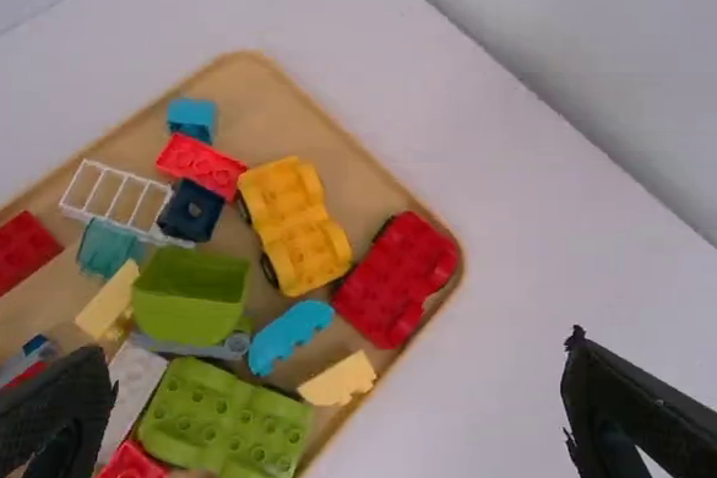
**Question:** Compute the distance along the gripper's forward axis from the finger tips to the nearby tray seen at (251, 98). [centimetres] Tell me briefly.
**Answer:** Around 32.1cm to go.

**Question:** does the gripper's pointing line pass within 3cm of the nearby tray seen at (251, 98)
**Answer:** No

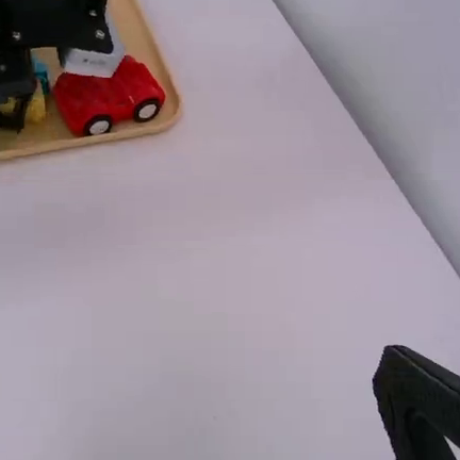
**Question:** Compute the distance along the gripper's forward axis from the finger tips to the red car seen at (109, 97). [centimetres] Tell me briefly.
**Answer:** Around 30.4cm to go.

